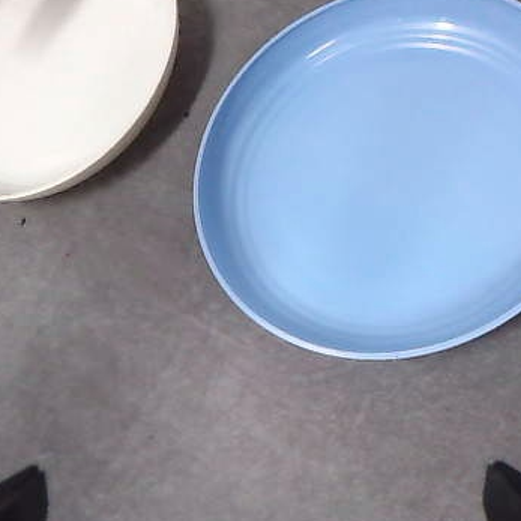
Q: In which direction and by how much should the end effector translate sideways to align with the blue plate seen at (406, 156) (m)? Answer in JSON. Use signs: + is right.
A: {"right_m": 0.072}
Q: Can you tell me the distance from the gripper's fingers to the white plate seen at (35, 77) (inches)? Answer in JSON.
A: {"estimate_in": 15.9}
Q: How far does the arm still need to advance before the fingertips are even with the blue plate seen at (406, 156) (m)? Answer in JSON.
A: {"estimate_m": 0.252}
